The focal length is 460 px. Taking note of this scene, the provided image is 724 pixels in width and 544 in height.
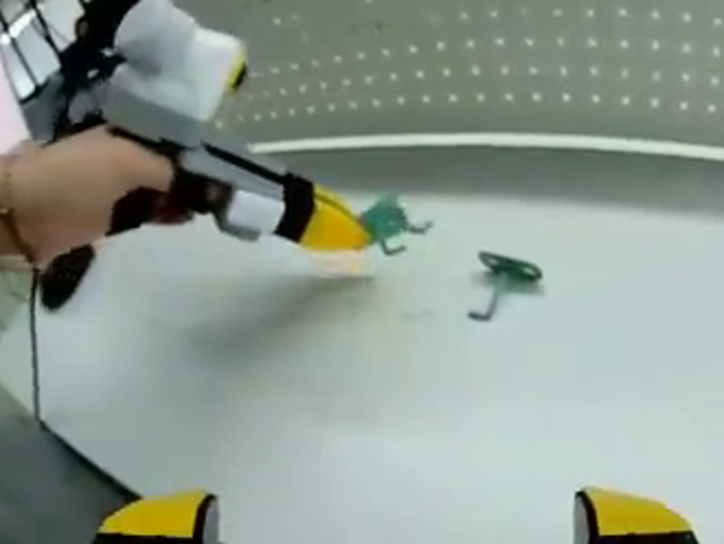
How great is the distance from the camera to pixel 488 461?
0.712 feet

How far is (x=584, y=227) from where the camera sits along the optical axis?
30.6 centimetres

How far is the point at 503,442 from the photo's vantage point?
8.72 inches

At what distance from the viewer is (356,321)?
1.025 ft

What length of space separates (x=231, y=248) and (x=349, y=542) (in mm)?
289

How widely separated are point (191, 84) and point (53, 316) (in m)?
0.393

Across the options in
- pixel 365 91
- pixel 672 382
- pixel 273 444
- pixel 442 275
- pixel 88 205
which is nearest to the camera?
pixel 672 382

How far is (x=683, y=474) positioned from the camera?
171 millimetres

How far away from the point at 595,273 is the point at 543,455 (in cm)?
13.0

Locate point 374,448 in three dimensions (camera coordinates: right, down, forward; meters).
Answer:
(0.006, 0.097, 0.243)

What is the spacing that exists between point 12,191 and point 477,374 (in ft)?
0.942

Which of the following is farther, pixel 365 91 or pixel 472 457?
pixel 365 91

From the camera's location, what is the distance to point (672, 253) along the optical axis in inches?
10.39

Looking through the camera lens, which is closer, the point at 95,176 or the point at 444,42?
the point at 95,176

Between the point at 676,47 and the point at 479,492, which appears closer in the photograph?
the point at 479,492

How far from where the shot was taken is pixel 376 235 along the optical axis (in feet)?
1.189

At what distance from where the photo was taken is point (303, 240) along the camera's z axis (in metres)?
0.281

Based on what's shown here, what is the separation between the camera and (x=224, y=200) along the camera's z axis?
250mm

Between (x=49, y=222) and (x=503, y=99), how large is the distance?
360 millimetres

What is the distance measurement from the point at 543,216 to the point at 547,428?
0.558 feet

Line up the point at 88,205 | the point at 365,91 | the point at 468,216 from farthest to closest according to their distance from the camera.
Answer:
the point at 365,91 → the point at 468,216 → the point at 88,205

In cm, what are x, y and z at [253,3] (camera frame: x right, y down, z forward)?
(-11.0, -26.3, 39.3)

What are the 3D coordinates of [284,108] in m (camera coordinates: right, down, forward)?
(-0.087, -0.179, 0.484)
